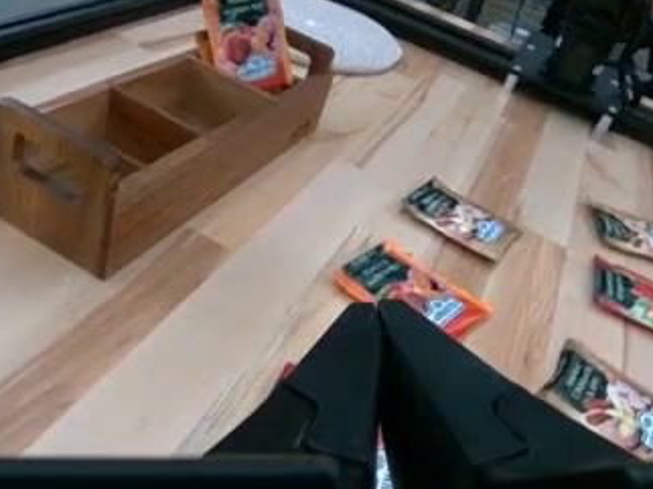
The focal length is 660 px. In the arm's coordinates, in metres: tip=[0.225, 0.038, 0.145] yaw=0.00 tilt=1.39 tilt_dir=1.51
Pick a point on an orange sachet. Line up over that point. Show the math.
Orange sachet: at (242, 3)
Where the gripper would land: below the image
Offset right in the image ≈ -0.050 m
Offset up in the image ≈ 0.366 m
Image right, in the arm's axes = (cos(yaw), sin(yaw)) = (cos(0.00), sin(0.00)) = (1.000, 0.000)
Image up, in the arm's axes = (-sin(yaw), cos(yaw)) = (0.000, 1.000)
Move = offset right * image right + offset up * image up = -0.050 * (1.000, 0.000) + 0.366 * (0.000, 1.000) = (-0.050, 0.366) m
Goal = tip + move = (0.225, 0.038) + (-0.050, 0.366) = (0.175, 0.404) m
Distance to move = sqrt((-0.050)^2 + 0.366^2) = 0.369 m
Already lined up (within 0.02 m)? 0.369 >= 0.02, so no
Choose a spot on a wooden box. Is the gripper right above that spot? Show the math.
Wooden box: at (110, 161)
Where the gripper would land: below the image
Offset right in the image ≈ -0.079 m
Offset up in the image ≈ 0.172 m
Image right, in the arm's axes = (cos(yaw), sin(yaw)) = (cos(0.00), sin(0.00)) = (1.000, 0.000)
Image up, in the arm's axes = (-sin(yaw), cos(yaw)) = (0.000, 1.000)
Move = offset right * image right + offset up * image up = -0.079 * (1.000, 0.000) + 0.172 * (0.000, 1.000) = (-0.079, 0.172) m
Goal = tip + move = (0.225, 0.038) + (-0.079, 0.172) = (0.146, 0.210) m
Distance to move = sqrt((-0.079)^2 + 0.172^2) = 0.189 m
Lined up (within 0.02 m)? 0.189 >= 0.02, so no
